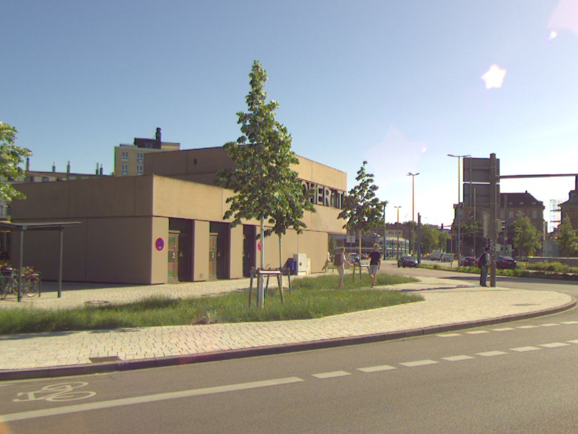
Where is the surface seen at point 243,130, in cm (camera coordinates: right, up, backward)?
(-113, 210, -1391)

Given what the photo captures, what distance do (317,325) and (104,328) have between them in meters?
3.98

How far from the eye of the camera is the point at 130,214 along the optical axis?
24.2 metres

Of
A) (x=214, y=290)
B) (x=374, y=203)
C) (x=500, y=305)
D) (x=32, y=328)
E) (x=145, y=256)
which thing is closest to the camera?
(x=32, y=328)

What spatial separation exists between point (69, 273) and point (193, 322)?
16.9m

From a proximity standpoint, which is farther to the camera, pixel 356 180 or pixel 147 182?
pixel 356 180

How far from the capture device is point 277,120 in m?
14.0

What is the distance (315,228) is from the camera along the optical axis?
38170 mm

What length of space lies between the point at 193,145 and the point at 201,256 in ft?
32.2

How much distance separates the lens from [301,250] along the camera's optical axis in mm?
35080

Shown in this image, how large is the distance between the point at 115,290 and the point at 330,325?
40.6 feet

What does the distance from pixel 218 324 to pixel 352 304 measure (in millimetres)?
4579

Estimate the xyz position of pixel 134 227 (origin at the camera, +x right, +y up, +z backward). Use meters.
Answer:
(-6.64, -0.44, -23.95)

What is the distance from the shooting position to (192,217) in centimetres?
2614

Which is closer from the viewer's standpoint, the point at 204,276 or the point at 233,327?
the point at 233,327

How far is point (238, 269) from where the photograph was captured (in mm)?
29461

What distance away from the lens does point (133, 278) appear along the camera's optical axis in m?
24.0

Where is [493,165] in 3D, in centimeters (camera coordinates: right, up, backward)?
(1009, 246, -2620)

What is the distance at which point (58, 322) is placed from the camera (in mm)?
11092

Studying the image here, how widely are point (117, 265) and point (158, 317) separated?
44.3 ft

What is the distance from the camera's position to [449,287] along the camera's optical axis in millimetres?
21176

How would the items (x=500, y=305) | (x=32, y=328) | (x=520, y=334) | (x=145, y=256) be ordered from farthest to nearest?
(x=145, y=256)
(x=500, y=305)
(x=32, y=328)
(x=520, y=334)

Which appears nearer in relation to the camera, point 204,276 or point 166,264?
point 166,264
